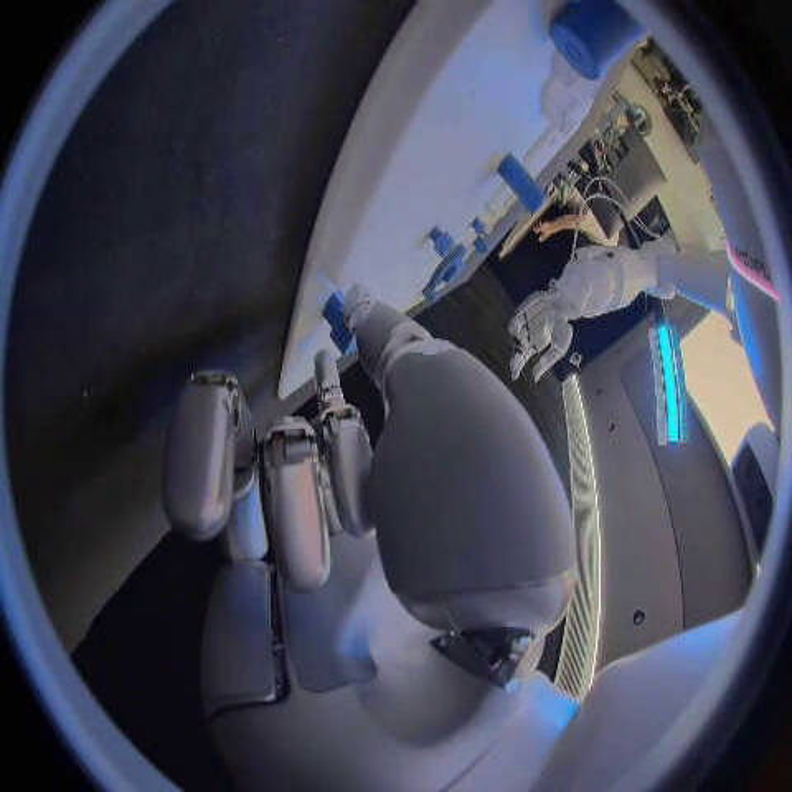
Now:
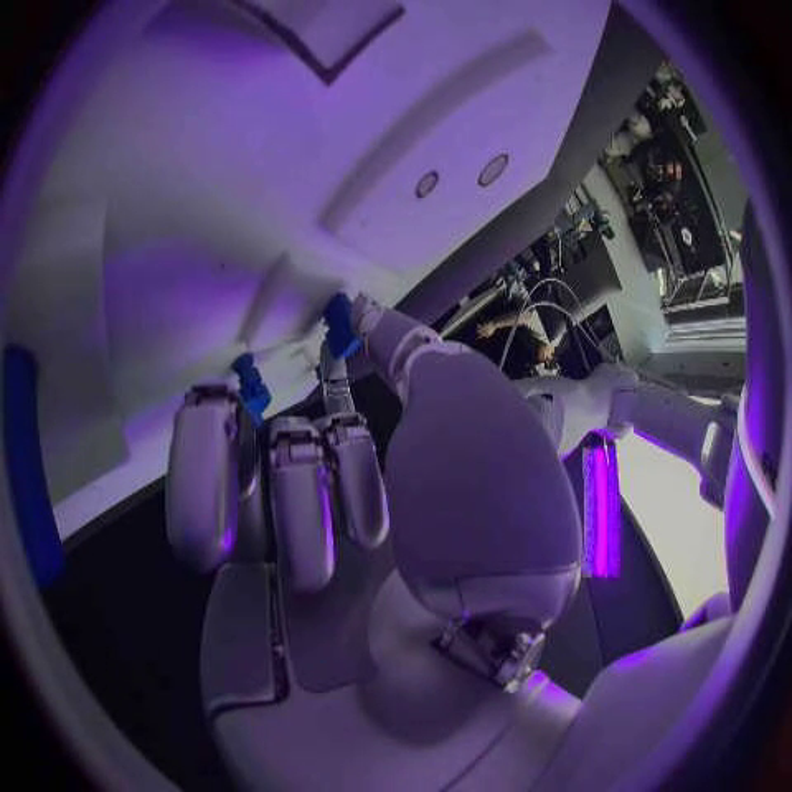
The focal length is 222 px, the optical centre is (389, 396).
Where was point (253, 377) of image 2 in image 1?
[481, 227]
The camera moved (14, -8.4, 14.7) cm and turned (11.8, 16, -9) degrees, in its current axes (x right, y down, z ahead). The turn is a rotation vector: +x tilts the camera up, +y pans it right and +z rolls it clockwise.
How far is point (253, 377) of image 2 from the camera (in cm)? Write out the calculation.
In image 1: (481, 227)
Lens distortion: too large to triangulate
Estimated depth ≈ 11.8 cm
